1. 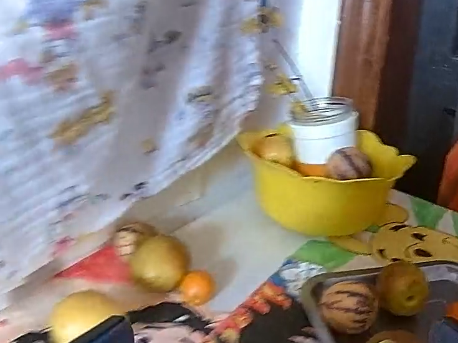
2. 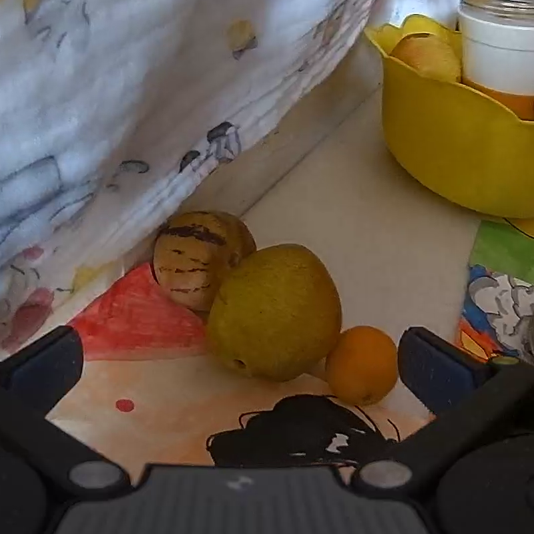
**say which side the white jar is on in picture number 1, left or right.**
right

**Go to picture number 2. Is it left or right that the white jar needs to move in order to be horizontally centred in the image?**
left

